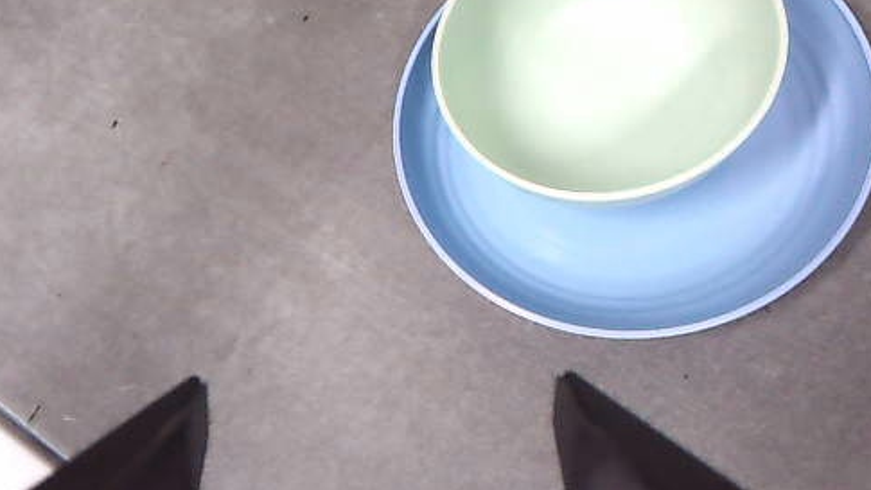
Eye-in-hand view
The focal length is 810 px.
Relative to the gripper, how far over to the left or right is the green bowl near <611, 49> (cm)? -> Looks like 11.2cm right.
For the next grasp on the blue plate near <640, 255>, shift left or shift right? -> The blue plate near <640, 255>? right.
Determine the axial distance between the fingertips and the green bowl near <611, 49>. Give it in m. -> Around 0.285m to go.
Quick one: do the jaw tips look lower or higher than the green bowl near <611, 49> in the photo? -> The jaw tips are lower in the photo.
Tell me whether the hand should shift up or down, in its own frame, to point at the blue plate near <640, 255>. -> Go down.
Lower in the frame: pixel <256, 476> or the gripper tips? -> In the frame, pixel <256, 476> appears lower than the gripper tips.
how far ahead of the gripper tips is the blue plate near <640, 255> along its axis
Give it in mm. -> Approx. 213mm.
